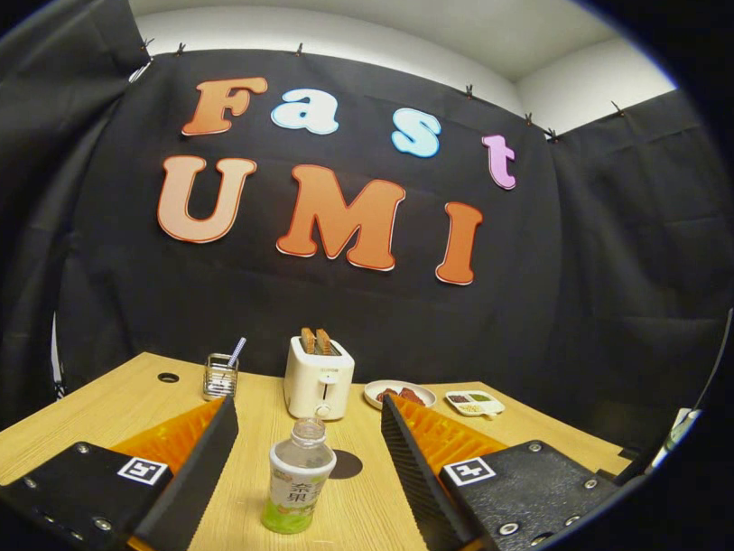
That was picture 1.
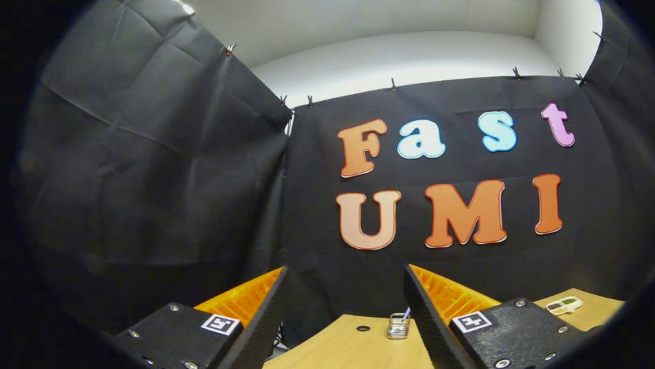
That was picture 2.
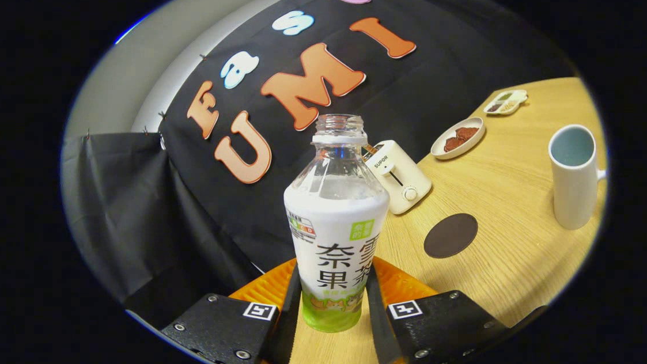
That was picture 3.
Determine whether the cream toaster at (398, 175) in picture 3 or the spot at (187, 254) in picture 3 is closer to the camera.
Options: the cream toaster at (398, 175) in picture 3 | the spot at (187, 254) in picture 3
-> the cream toaster at (398, 175) in picture 3
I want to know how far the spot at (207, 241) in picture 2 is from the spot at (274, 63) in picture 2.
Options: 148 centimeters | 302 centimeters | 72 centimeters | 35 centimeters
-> 302 centimeters
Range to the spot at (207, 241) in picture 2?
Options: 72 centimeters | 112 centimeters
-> 72 centimeters
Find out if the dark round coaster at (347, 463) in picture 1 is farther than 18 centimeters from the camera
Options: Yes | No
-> Yes
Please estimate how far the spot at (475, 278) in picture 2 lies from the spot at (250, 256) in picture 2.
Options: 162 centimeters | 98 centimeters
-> 98 centimeters
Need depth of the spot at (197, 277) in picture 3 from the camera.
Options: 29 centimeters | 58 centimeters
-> 58 centimeters
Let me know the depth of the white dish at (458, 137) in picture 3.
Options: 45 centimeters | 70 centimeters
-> 45 centimeters
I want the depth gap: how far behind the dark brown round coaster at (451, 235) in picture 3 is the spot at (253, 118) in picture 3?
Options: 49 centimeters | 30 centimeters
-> 49 centimeters
